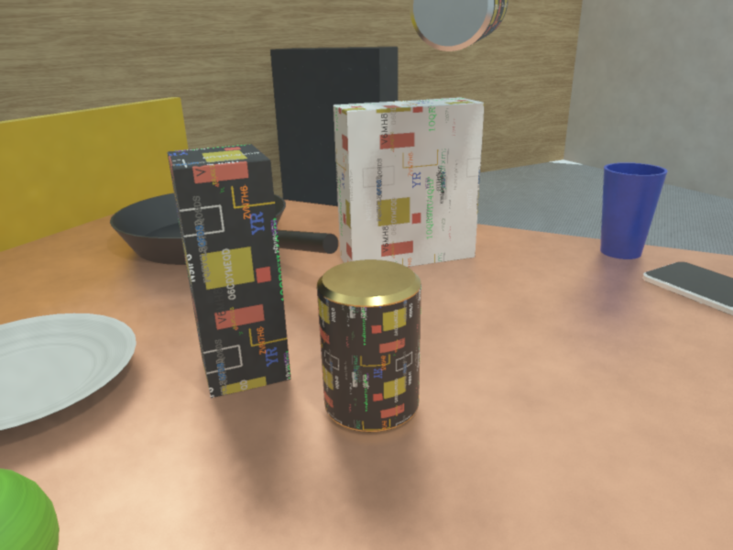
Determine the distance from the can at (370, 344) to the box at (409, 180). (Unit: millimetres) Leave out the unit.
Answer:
319
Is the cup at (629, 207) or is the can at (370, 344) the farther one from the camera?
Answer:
cup
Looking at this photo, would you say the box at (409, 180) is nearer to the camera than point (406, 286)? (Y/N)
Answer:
N
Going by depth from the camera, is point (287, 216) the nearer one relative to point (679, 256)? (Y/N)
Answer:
N
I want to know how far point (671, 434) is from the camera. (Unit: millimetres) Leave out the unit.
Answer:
393
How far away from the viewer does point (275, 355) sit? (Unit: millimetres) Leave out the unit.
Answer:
451
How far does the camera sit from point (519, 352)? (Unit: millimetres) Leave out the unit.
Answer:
497
